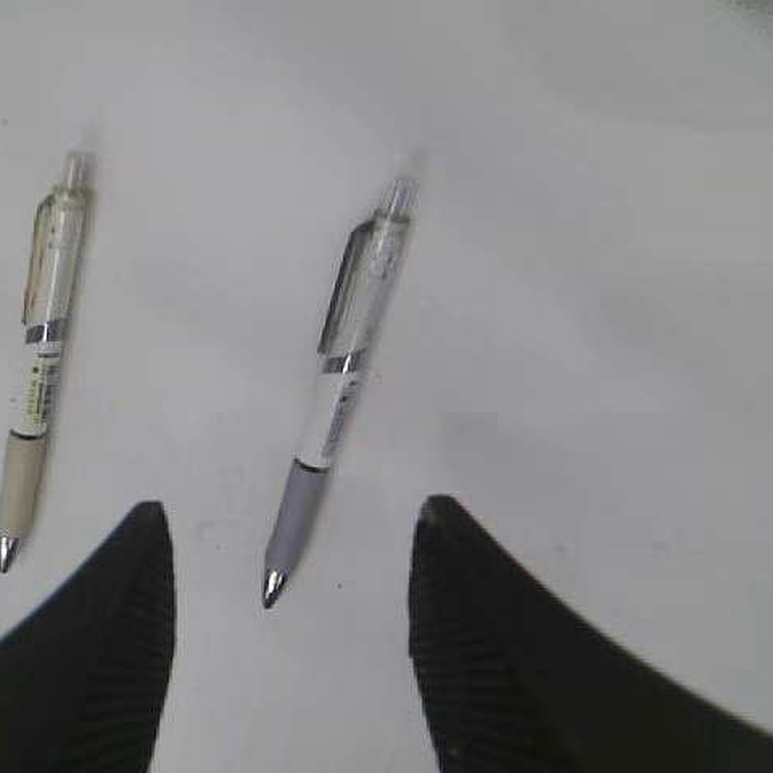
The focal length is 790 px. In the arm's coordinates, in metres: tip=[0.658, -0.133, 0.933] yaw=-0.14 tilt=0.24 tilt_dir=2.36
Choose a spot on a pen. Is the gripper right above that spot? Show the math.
Pen: at (367, 261)
Where the gripper would land: (359, 327)
Offset right in the image: about 0.001 m
Offset up in the image: about 0.020 m
Image right, in the arm's axes = (cos(yaw), sin(yaw)) = (cos(-0.14), sin(-0.14)) = (0.990, -0.140)
Image up, in the arm's axes = (-sin(yaw), cos(yaw)) = (0.140, 0.990)
Move = offset right * image right + offset up * image up = 0.001 * (0.990, -0.140) + 0.020 * (0.140, 0.990) = (0.004, 0.020) m
Goal = tip + move = (0.658, -0.133) + (0.004, 0.020) = (0.662, -0.113) m
Length of the move = sqrt(0.004^2 + 0.020^2) = 0.02040 m
Lined up (within 0.02 m)? 0.02040 >= 0.02, so no
